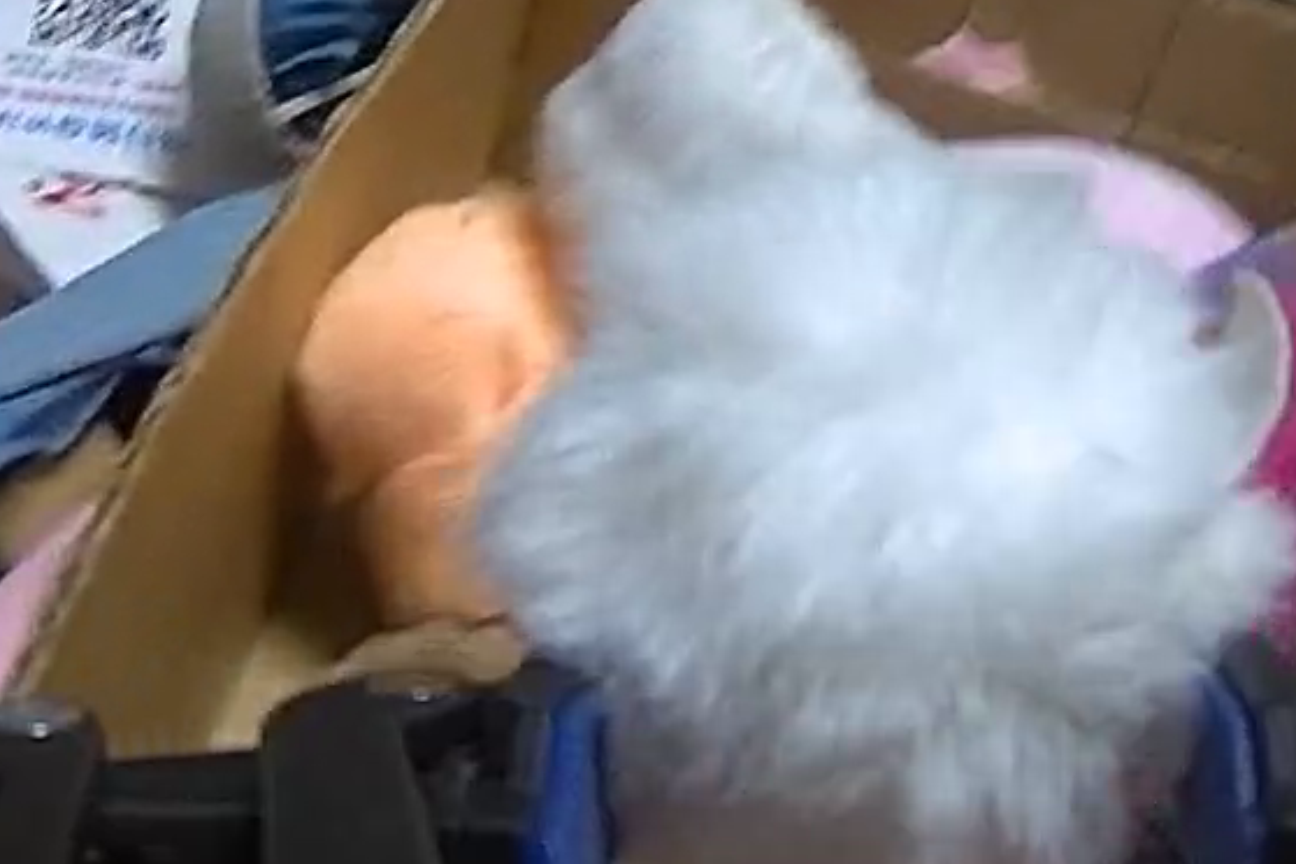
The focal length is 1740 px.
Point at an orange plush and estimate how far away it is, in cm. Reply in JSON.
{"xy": [437, 330], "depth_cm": 23.8}
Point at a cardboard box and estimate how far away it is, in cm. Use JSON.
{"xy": [231, 486], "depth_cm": 21.6}
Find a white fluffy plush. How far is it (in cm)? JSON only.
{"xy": [890, 519], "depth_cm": 11.8}
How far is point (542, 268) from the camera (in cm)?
24.6
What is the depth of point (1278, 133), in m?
0.36
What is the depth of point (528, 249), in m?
0.25
